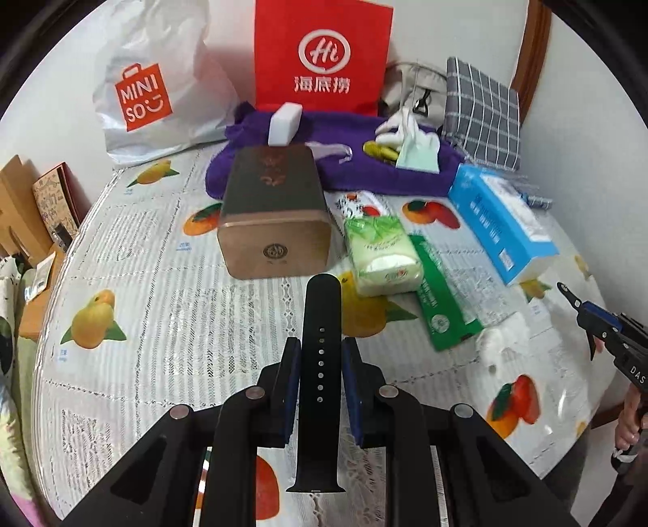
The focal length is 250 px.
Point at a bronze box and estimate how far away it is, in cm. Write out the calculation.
Pixel: (276, 227)
Edge pixels: (220, 214), (327, 207)
Apparent size = √((327 - 220)² + (214 - 207)²) = 107 px
True size ≈ 7.4 cm
Depth = focal length × true size / apparent size = 250 × 7.4 / 107 = 17.3 cm
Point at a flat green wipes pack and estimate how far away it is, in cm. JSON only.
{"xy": [442, 296], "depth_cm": 20.3}
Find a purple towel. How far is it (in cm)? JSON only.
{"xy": [344, 138], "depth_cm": 36.8}
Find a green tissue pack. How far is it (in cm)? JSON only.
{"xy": [383, 256], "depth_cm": 19.2}
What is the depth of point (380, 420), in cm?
6.7
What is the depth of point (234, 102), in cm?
32.4
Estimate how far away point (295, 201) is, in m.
0.169
